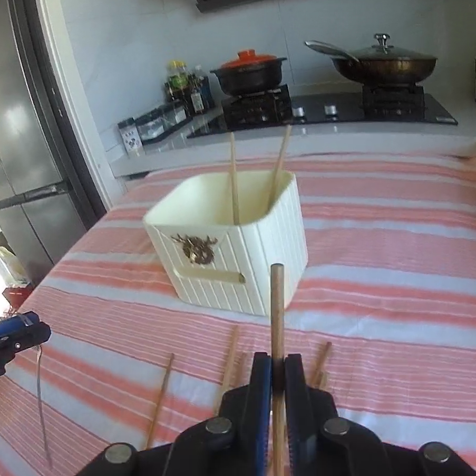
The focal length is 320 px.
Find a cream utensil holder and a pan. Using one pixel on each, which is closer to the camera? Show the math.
Cream utensil holder: pixel (229, 254), depth: about 31.8 cm
Pan: pixel (387, 64), depth: about 66.1 cm
Comparison: 31.8 < 66.1
Closer to the camera: cream utensil holder
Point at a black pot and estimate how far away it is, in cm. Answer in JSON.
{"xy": [250, 69], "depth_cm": 81.2}
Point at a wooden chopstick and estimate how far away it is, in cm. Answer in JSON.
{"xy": [277, 312], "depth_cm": 13.8}
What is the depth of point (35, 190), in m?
0.960
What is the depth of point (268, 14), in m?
0.923
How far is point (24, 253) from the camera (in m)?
1.300
